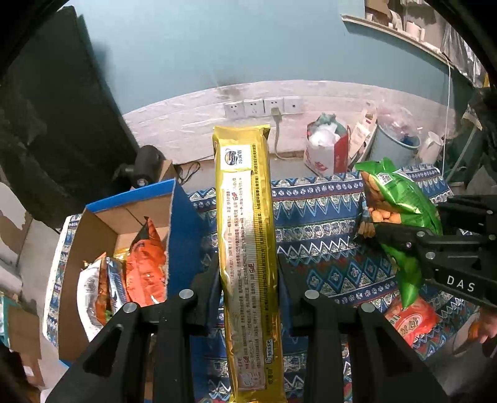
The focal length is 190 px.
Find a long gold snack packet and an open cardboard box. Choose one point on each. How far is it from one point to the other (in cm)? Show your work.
Long gold snack packet: at (245, 217), depth ≈ 10.5 cm
Open cardboard box: at (102, 223), depth ≈ 31.6 cm
Offset across the image ≈ 30.4 cm
Depth offset = 31.6 − 10.5 = 21.1 cm
Straight-line distance = √(offset across the image² + depth offset²) = √(30.4² + 21.1²) = 37.0 cm
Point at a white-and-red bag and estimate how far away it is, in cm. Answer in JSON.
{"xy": [326, 155], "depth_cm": 66.2}
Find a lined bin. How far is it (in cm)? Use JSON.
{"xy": [394, 146], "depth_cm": 58.1}
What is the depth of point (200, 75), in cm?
60.2
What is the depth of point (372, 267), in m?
0.26
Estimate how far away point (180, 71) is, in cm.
57.5
